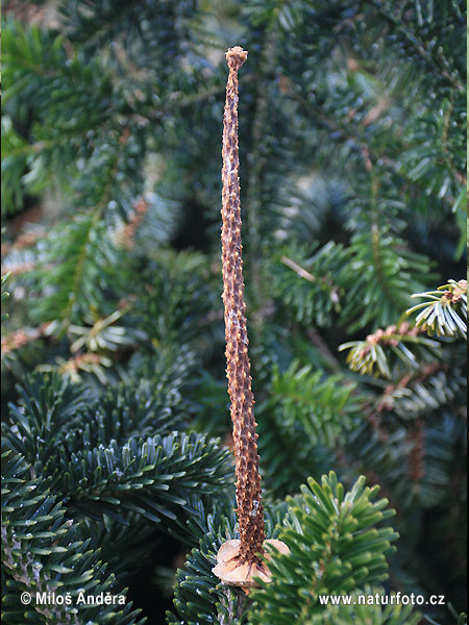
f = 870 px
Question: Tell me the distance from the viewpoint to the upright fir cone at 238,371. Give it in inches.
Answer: About 9.7 inches

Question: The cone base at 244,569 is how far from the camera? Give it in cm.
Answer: About 24.8 centimetres

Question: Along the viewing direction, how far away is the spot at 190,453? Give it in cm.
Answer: About 28.4 centimetres

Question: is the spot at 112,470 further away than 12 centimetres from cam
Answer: Yes

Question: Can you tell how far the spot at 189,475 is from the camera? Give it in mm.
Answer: About 285 millimetres

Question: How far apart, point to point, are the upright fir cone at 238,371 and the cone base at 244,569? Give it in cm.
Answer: About 5.6 centimetres

